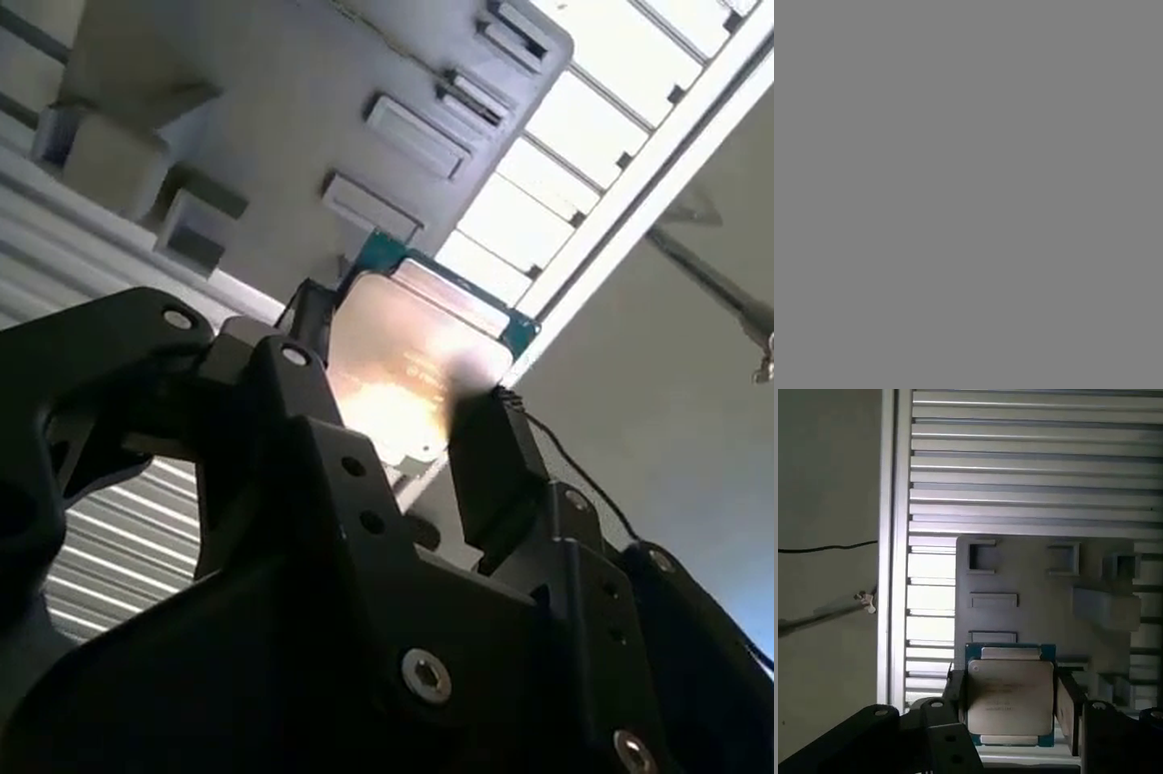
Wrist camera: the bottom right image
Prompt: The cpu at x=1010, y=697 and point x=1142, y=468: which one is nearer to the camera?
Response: Pretty sure it's the cpu at x=1010, y=697.

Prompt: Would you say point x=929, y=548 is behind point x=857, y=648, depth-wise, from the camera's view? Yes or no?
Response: No

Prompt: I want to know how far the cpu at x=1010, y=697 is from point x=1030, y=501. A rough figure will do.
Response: 0.29 metres

